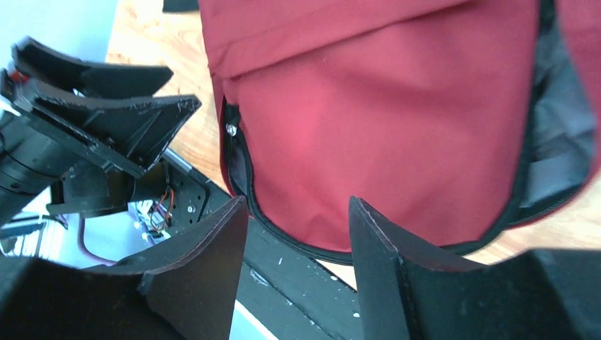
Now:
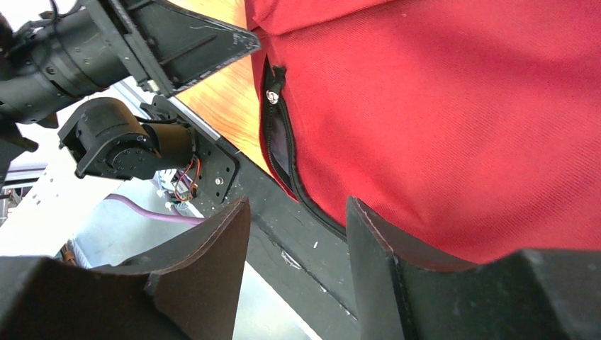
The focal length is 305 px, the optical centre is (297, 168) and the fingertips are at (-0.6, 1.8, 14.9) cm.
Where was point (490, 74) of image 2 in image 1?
[388, 101]
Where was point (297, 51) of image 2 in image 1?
[246, 91]
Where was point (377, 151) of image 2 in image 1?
[316, 167]
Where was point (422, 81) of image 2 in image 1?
[341, 109]
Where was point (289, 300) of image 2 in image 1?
[260, 317]
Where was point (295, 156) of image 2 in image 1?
[253, 179]
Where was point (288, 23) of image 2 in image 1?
[237, 68]
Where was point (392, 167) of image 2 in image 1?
[327, 180]
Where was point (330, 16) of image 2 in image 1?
[268, 62]
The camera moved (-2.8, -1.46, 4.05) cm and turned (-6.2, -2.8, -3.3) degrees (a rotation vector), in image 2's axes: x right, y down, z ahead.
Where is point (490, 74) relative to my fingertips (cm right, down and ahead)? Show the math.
Same point in image 1: (388, 101)
Lens distortion: small
Without the rotation = (388, 101) rotated by (6.2, 2.8, 3.3) degrees = (412, 70)
Parallax in x = 412 - 490 = -78 px
Pixels from centre = 412 - 297 = 115 px
Depth = (focal length * move right - pixels from centre * move ahead) / parallax = (305 * (-2.8) - 115 * 4.05) / (-78) = (-854 - 465.75) / (-78) = -1319.75 / (-78) = 16.9 cm
Right of the camera ~ 10.9 cm
Down from the camera ~ -5.3 cm
Offset = (right, down, depth) - fingertips = (10.9, -5.3, 16.9) - (-0.6, 1.8, 14.9) = (11.5, -7.1, 2.0) cm
If I closed now, would that point be between the fingertips? no
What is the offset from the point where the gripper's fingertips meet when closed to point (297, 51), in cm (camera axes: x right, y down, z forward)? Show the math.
Same point in image 1: (246, 91)
Lens distortion: small
Without the rotation = (246, 91) rotated by (6.2, 2.8, 3.3) degrees = (265, 53)
Parallax in x = 265 - 297 = -32 px
Pixels from centre = 265 - 297 = -32 px
Depth = (focal length * move right - pixels from centre * move ahead) / parallax = (305 * (-2.8) - (-32) * 4.05) / (-32) = (-854 - (-129.6)) / (-32) = -724.4 / (-32) = 22.6 cm
Right of the camera = (x - centre x) * depth / focal length = (297 - 297) * 22.6 / 305 = 0.0 cm
Down from the camera = (y - centre y) * depth / focal length = (51 - 168) * 22.6 / 305 = -8.7 cm
Offset = (right, down, depth) - fingertips = (0.0, -8.7, 22.6) - (-0.6, 1.8, 14.9) = (0.6, -10.5, 7.7) cm
If I closed now, would that point be between the fingertips? no
